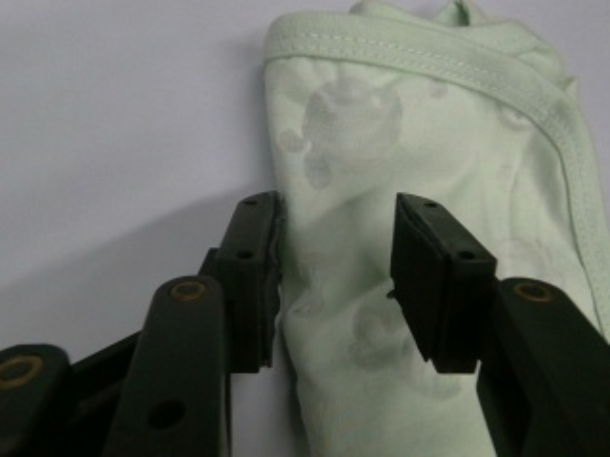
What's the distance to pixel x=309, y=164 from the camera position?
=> It's 9.5 centimeters away.
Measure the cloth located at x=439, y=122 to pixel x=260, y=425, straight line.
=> Just about 9.0 centimeters.
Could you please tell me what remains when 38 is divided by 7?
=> A remainder of 3
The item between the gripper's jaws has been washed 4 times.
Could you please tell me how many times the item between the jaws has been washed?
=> 4 times
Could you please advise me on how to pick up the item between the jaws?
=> Please close the jaws gently around it and lift slowly, so that it doesn't unfold or snag.
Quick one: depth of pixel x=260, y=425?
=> Its depth is about 9.9 centimeters.
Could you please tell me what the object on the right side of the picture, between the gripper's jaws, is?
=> It is a folded piece of pale green fabric with a faint grey pattern.
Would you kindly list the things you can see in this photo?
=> I can see a folded pale green cloth, a plain whitish surface and the black jaws of a gripper.
